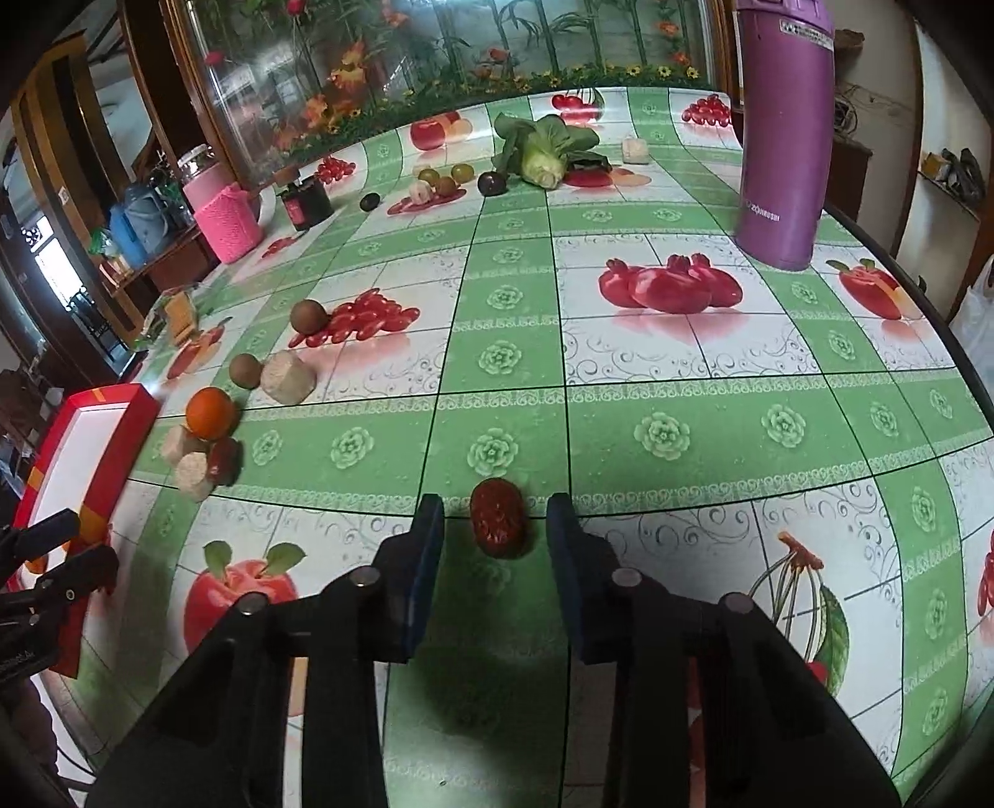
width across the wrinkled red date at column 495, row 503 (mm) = 17
